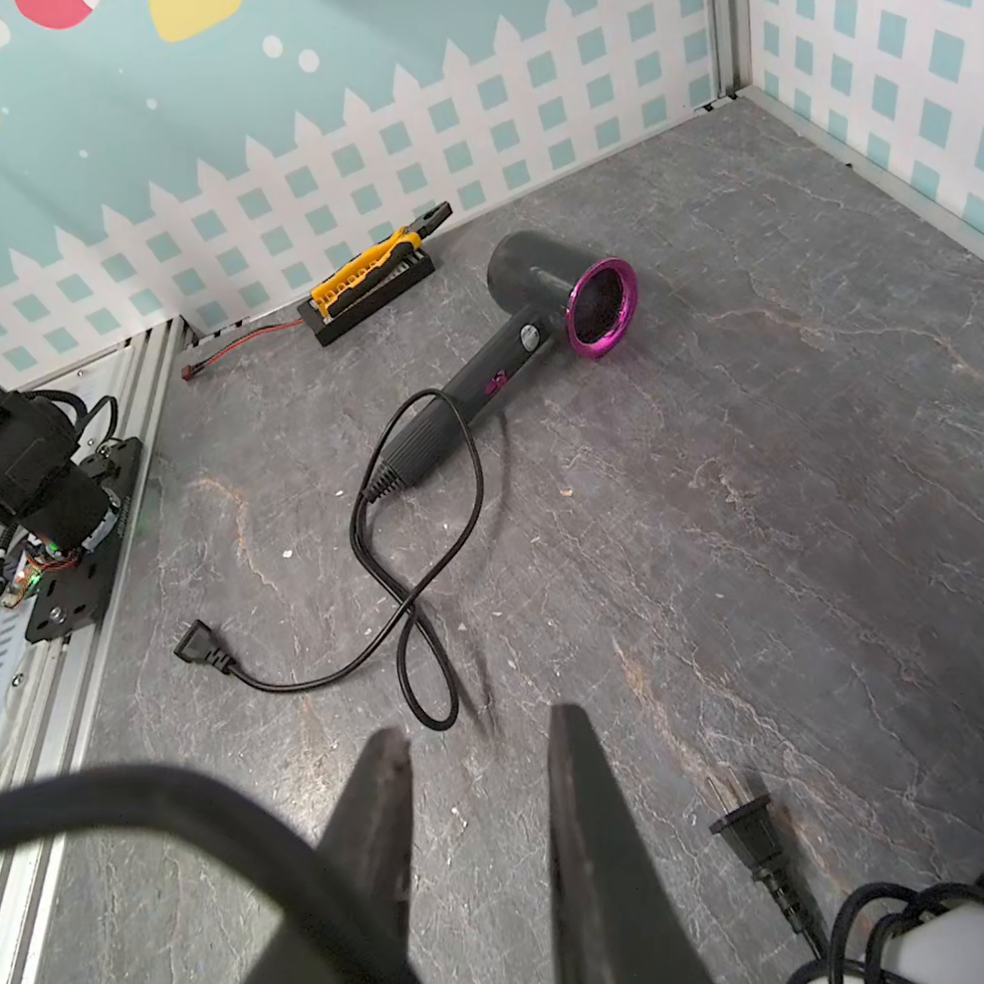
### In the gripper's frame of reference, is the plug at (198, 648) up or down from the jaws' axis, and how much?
down 10.6 in

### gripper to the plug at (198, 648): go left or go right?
left

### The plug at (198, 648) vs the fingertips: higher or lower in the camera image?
higher

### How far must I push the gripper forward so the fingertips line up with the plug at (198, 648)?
11.2 in

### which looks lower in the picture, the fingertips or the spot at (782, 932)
the spot at (782, 932)

